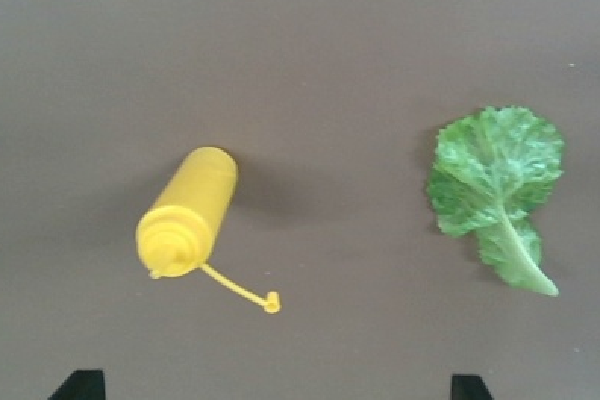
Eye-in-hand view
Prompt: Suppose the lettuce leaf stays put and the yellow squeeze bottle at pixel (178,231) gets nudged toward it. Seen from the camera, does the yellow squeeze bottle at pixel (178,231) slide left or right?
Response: right

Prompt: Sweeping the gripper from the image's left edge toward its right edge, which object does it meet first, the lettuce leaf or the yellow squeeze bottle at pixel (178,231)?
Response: the yellow squeeze bottle

